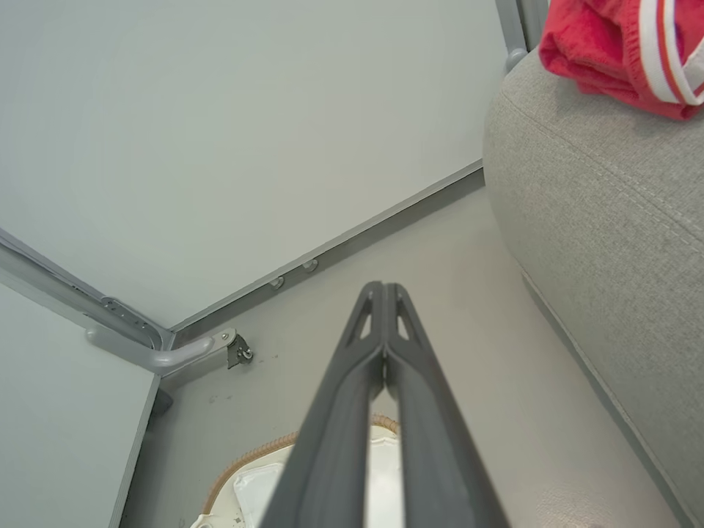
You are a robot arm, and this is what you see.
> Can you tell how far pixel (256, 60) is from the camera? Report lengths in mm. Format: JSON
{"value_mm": 554}
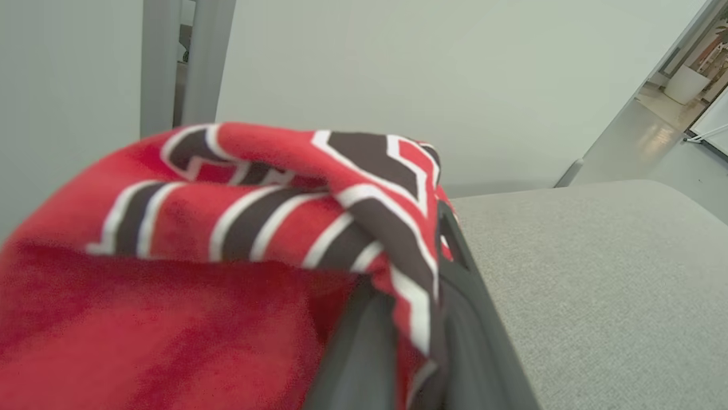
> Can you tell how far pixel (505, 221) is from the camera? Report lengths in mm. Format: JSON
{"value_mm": 417}
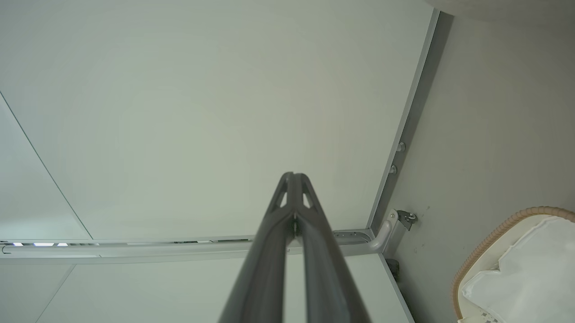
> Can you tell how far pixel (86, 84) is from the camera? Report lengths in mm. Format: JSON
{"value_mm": 548}
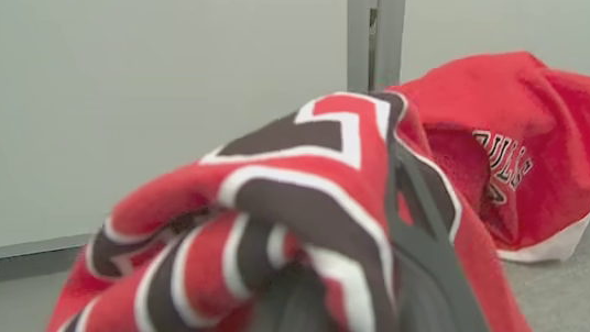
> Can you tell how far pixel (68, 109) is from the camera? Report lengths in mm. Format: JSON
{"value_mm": 710}
